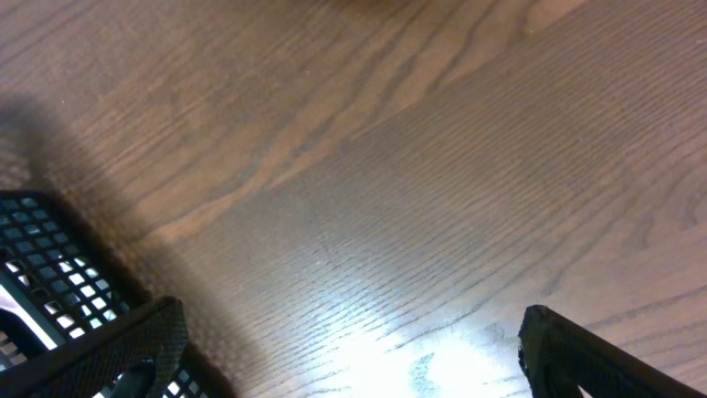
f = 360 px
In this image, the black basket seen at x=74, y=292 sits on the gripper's left.
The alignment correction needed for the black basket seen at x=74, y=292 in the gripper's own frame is 8 in left and 4 in down.
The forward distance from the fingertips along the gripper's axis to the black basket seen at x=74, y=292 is 5 in.
